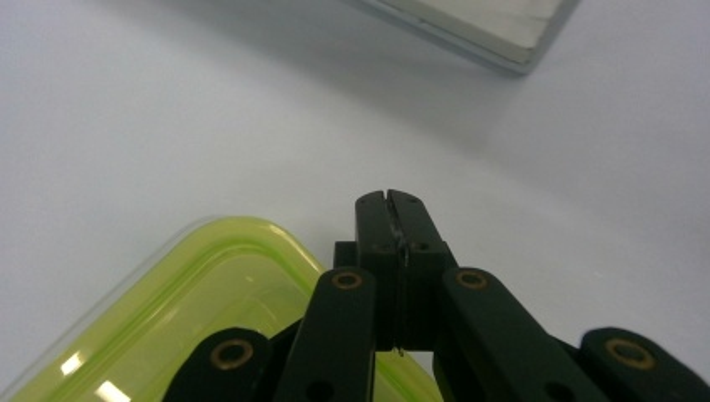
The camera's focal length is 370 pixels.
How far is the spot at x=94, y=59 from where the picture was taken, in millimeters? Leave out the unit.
184
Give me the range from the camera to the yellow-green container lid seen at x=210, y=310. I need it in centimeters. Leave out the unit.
13.8
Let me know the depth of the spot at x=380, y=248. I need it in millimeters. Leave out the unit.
80
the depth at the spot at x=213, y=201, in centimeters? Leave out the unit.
15.8
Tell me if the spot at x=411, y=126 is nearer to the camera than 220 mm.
Yes
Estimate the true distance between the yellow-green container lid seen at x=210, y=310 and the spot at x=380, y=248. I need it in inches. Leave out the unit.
3.5
